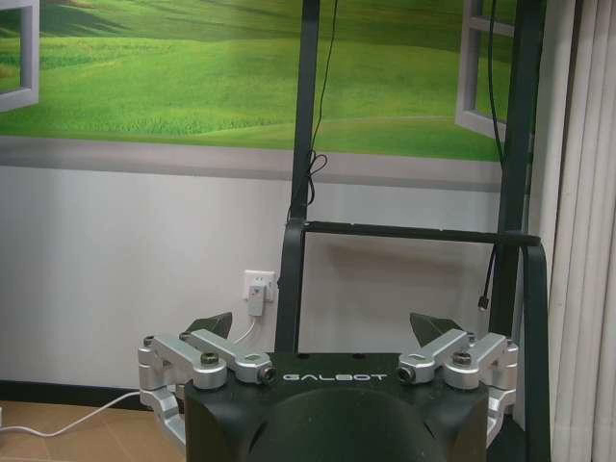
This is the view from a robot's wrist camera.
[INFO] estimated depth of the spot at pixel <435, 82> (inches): 40.2
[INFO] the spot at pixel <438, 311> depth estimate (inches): 41.8
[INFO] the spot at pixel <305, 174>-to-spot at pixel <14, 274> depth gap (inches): 6.3
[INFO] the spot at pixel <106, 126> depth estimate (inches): 41.1
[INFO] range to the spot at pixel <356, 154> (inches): 40.9
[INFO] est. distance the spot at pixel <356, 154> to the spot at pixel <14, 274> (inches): 40.8
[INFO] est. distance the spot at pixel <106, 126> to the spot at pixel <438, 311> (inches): 42.0
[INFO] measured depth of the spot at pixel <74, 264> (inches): 42.2
